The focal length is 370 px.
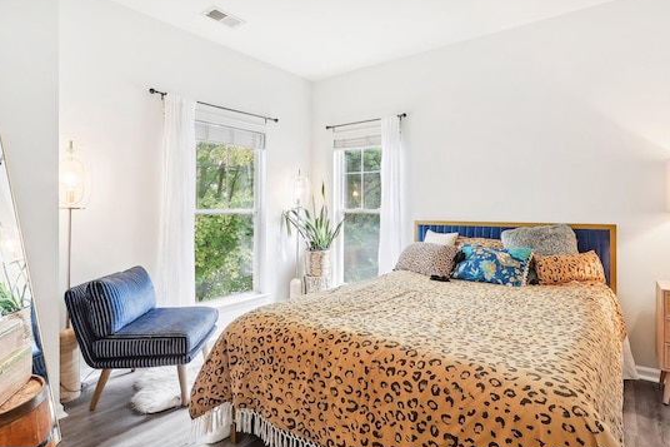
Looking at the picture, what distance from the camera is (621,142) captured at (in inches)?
109

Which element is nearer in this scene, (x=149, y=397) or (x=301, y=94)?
(x=149, y=397)

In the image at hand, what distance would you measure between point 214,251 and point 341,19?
245 centimetres

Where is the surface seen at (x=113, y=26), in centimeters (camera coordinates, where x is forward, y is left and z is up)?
(288, 170, 151)

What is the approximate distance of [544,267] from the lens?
2.66 meters

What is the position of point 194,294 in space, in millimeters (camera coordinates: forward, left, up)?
(3445, 1259, -635)

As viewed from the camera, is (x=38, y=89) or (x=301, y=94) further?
(x=301, y=94)

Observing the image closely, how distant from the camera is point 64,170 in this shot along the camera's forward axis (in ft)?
8.57

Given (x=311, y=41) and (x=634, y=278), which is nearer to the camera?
(x=634, y=278)

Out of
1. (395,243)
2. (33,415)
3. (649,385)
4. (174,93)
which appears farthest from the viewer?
(395,243)

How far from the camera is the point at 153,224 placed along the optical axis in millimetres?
3182

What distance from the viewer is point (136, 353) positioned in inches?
90.6

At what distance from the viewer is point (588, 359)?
54.7 inches

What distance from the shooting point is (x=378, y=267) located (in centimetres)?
418

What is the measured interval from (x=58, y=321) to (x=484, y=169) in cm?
343

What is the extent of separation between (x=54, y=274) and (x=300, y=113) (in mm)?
3038

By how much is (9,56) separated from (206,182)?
5.76 ft

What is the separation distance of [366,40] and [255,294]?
2849 mm

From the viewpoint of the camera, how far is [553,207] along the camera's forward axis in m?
3.07

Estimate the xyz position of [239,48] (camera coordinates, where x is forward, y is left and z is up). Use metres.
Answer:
(3.69, 0.95, 1.75)

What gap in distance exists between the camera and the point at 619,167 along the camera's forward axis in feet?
9.11

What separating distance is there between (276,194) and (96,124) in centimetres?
186

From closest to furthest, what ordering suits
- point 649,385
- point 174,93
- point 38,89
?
point 38,89, point 649,385, point 174,93
